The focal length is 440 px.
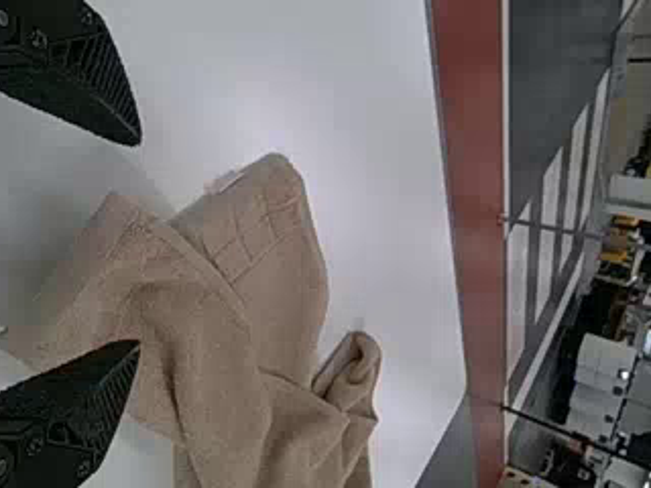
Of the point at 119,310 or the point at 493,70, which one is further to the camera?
the point at 493,70

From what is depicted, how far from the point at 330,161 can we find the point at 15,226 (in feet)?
0.817

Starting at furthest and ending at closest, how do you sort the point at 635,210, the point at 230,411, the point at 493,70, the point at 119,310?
1. the point at 635,210
2. the point at 493,70
3. the point at 230,411
4. the point at 119,310

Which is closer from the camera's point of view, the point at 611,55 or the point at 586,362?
the point at 611,55

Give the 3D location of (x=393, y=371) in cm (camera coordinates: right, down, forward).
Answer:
(9.2, 17.3, 60.4)

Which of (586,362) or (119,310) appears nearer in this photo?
(119,310)

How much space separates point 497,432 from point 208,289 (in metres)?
5.837

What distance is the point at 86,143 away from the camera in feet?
0.751

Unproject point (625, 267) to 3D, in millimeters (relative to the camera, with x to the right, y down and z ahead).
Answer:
(5200, 408, 7786)

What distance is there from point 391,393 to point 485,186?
2.721m

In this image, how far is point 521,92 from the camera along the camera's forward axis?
3.218m

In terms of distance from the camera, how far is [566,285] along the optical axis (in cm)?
651.8

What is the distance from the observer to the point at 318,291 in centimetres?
39.3

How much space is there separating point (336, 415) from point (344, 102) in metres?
0.279

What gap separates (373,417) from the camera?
0.495 meters

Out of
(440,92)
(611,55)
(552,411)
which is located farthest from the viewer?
(552,411)

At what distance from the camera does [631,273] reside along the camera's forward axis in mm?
7772

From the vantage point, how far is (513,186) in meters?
3.594

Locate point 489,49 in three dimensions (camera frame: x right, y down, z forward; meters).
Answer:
(0.958, -1.141, 2.602)

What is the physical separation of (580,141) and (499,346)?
8.685 ft

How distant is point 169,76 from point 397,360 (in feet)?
1.564

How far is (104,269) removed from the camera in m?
0.223

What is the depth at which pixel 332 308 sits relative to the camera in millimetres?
449
